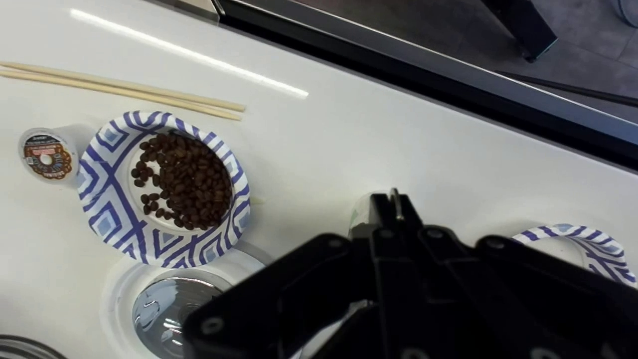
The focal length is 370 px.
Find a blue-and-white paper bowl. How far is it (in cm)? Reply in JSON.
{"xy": [162, 245], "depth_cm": 35.8}
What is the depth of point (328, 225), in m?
0.370
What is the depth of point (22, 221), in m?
0.392
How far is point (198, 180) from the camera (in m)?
0.341
